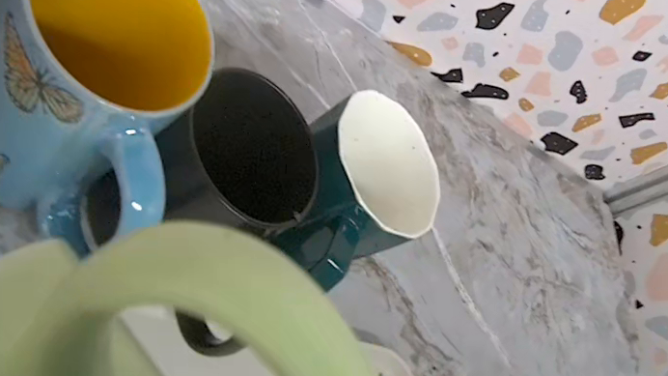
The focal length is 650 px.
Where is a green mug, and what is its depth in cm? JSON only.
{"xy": [381, 139], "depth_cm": 39.8}
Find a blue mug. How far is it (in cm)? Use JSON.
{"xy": [60, 134], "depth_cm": 26.3}
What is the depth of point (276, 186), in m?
0.36
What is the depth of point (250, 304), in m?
0.07
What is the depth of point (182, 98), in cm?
28.8
